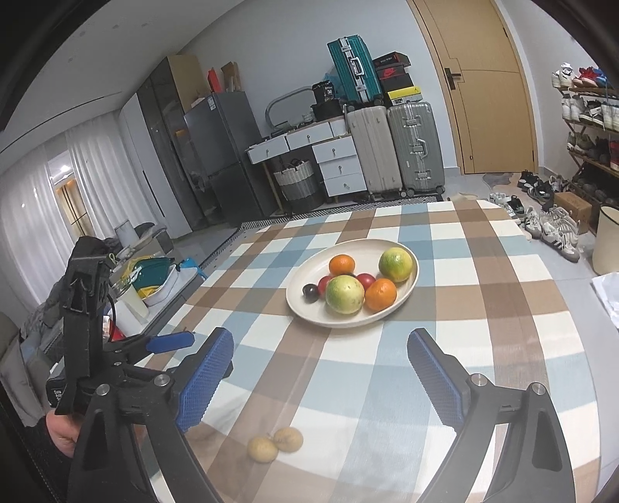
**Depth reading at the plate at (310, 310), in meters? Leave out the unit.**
0.336

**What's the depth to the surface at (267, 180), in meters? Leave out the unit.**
2.276

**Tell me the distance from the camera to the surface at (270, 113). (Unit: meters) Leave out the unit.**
2.050

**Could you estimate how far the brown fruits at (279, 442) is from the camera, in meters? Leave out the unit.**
0.169

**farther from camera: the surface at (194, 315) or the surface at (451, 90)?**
surface at (451, 90)

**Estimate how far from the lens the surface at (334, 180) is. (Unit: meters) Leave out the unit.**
1.910

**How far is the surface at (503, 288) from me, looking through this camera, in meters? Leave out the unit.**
0.249

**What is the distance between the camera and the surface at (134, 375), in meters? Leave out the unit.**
0.117

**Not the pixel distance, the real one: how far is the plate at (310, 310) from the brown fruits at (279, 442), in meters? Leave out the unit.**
0.194

